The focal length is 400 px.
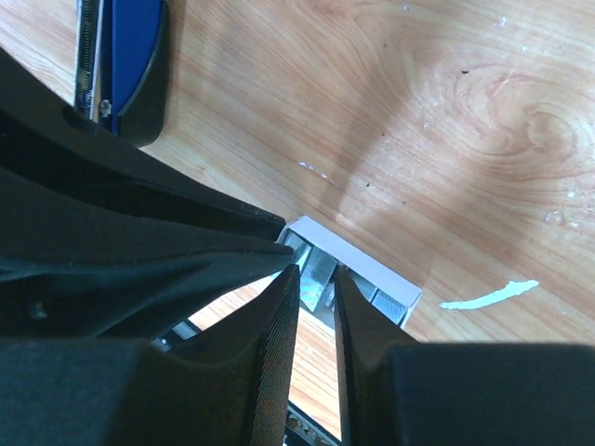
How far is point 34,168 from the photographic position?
0.324ft

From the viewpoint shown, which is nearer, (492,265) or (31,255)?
(31,255)

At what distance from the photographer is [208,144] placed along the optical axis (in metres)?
0.179

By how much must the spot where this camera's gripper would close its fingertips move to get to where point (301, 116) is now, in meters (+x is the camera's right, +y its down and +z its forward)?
(-0.005, -0.058, 0.000)

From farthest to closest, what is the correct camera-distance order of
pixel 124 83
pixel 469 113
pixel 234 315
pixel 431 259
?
pixel 124 83 > pixel 431 259 > pixel 469 113 > pixel 234 315

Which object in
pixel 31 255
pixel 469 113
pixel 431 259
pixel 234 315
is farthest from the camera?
pixel 431 259

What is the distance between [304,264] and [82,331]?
76 mm

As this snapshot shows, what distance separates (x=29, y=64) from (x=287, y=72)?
0.170 m

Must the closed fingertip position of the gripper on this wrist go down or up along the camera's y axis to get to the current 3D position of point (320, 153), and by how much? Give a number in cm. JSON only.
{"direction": "up", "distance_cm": 4.5}

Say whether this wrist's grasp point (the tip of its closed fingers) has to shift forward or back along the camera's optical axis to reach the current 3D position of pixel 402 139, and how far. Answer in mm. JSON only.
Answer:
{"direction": "back", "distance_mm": 18}

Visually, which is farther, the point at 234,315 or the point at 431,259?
the point at 431,259

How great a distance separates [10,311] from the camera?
9.4cm

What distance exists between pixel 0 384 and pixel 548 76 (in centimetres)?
12.8

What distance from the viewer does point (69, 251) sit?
0.085m

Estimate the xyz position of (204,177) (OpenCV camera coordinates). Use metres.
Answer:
(-0.042, -0.021, 0.186)

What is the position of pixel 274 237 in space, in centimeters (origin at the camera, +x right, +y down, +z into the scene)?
(-0.8, 0.6, 15.9)

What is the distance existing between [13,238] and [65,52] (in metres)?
0.177

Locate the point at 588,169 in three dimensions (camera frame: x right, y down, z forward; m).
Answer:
(0.082, -0.015, 0.105)

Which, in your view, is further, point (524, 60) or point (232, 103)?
point (232, 103)

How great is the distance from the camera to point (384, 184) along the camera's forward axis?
0.459ft

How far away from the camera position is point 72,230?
0.289 feet

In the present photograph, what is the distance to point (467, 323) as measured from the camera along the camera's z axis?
0.139m

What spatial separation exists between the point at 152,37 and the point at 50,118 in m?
0.082

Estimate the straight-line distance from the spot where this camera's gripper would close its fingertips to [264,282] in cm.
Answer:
4.6

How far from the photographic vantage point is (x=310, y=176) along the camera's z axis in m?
0.156

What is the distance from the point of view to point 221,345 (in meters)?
0.076

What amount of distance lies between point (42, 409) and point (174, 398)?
1.3 cm
